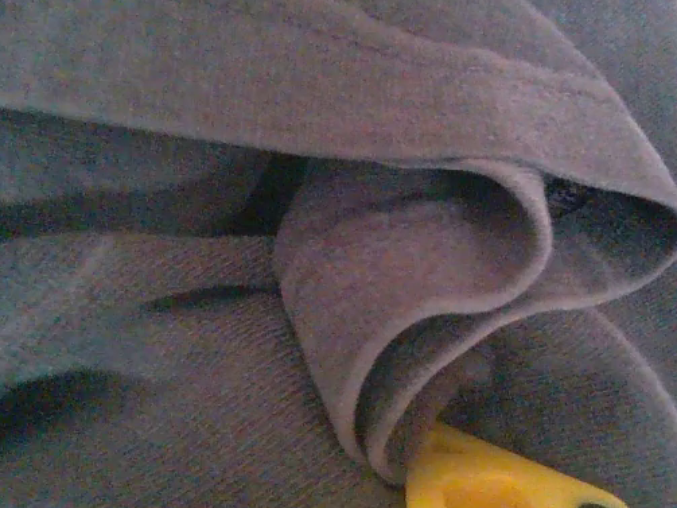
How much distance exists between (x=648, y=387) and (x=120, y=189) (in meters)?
0.081

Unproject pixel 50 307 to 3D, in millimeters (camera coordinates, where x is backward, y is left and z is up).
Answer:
(-64, 34, -6)

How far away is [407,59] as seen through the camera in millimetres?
65

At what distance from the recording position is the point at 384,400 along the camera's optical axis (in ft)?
0.210

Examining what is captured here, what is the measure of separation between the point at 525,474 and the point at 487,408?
0.014 meters

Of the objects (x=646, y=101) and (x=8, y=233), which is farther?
(x=646, y=101)

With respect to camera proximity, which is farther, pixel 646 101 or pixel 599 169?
pixel 646 101

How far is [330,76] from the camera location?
6.4 centimetres

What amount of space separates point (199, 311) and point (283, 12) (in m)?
0.038

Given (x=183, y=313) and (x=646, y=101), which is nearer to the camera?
(x=183, y=313)

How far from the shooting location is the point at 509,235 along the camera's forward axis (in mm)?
64

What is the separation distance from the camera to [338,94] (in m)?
0.064

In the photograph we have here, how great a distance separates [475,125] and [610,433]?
0.049 metres

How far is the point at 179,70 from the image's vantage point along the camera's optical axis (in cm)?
6.3

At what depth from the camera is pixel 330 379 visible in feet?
0.208

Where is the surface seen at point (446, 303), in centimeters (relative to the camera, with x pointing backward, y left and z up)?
(-6.1, -1.3, -0.6)

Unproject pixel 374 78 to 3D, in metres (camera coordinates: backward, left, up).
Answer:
(-0.065, -0.004, 0.021)

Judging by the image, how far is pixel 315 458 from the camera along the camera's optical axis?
0.208 ft

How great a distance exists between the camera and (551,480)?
6.7 centimetres

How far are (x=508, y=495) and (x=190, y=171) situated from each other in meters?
0.061

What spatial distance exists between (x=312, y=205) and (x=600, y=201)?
41 millimetres
